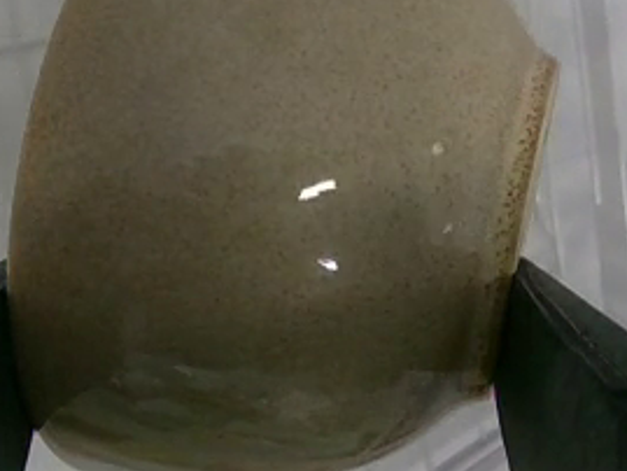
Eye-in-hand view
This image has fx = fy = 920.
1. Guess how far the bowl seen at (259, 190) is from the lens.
115 mm
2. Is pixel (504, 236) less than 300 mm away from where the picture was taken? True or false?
True
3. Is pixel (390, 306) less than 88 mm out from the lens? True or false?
False
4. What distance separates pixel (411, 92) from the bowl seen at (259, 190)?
24 mm
